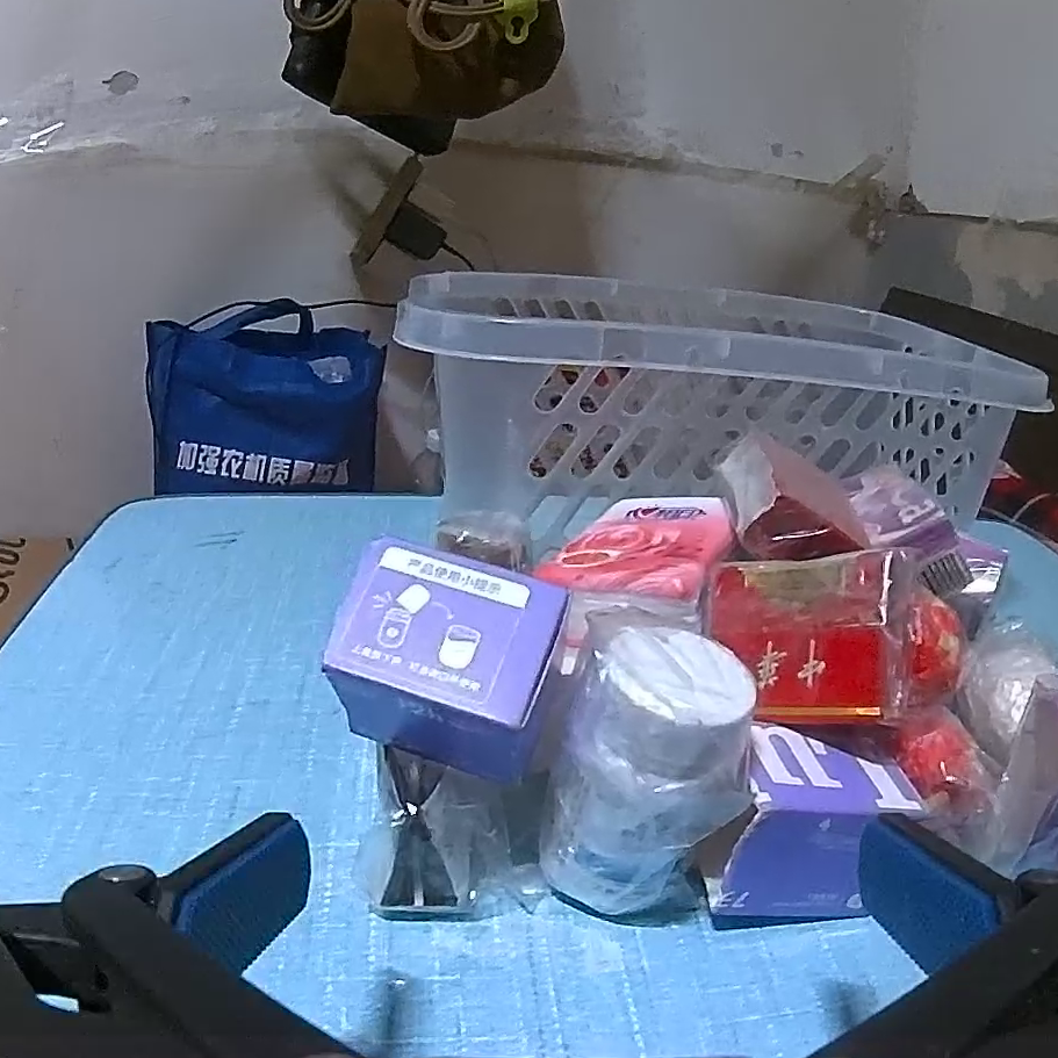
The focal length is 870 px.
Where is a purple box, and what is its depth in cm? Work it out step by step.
Pixel: (441, 652)
Edge pixels: (335, 623), (554, 692)
Size in the image = √((554 − 335)² + (692 − 623)²) = 230 px
Actual size ≈ 5.4 cm
Distance = focal length × actual size ÷ size in the image = 870 × 5.4 ÷ 230 = 20.4 cm
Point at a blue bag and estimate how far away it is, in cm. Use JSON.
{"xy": [247, 410], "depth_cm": 83.7}
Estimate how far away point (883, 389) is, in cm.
31.8
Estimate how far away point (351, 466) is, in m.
0.919
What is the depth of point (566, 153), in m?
1.007
